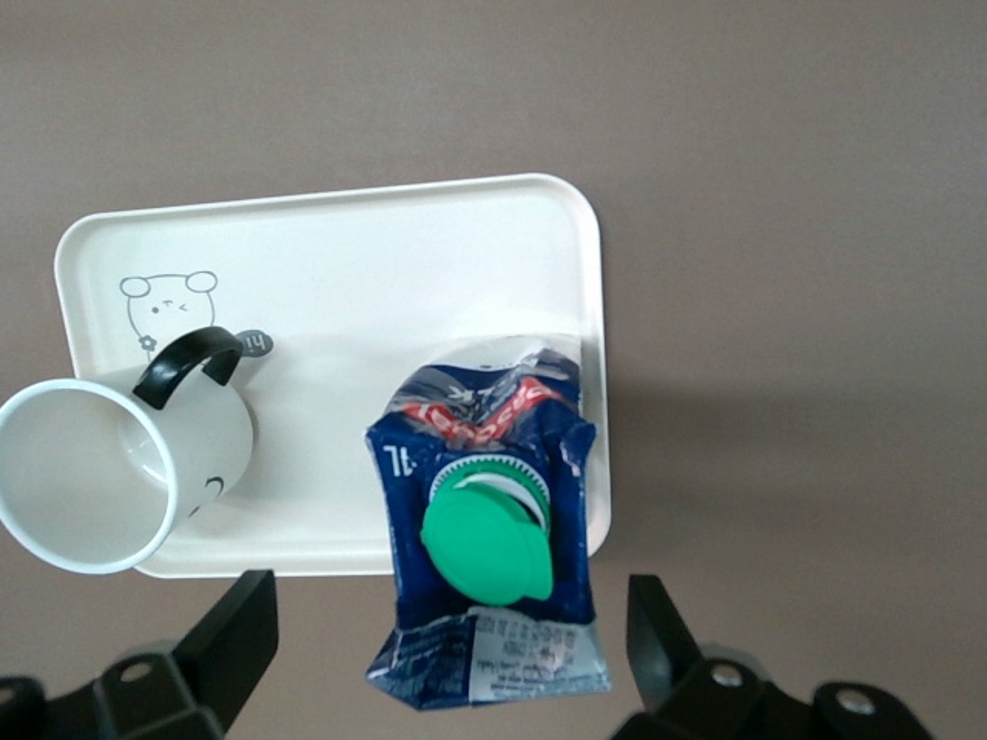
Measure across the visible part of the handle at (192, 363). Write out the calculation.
Physical size ≈ 5.7 cm
Opposite edges: (136, 386), (240, 345)
Size in pixels = sqrt((240 - 136)^2 + (386 - 345)^2) = 112 px
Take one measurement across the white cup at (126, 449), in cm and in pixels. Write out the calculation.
Physical size ≈ 8.3 cm
Opposite edges: (102, 376), (158, 546)
Size in pixels = sqrt((158 - 102)^2 + (546 - 376)^2) = 179 px
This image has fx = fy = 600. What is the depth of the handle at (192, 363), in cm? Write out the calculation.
Distance = focal length * physical size / size in pixels = 600 * 5.7 / 112 = 30.5 cm
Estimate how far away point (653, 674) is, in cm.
12.4
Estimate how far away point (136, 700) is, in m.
0.099
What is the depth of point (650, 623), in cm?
12.5
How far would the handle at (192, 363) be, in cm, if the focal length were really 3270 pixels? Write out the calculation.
Distance = focal length * physical size / size in pixels = 3270 * 5.7 / 112 = 166.4 cm
